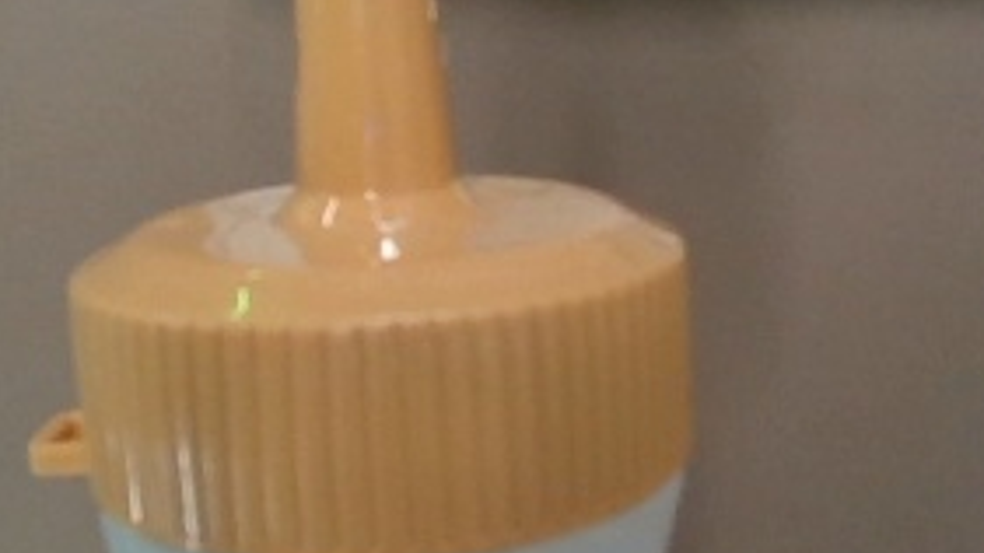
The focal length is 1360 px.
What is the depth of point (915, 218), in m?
0.288
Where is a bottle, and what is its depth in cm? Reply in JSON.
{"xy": [379, 425], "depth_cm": 9.1}
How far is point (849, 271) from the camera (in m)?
0.296
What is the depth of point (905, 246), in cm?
29.0
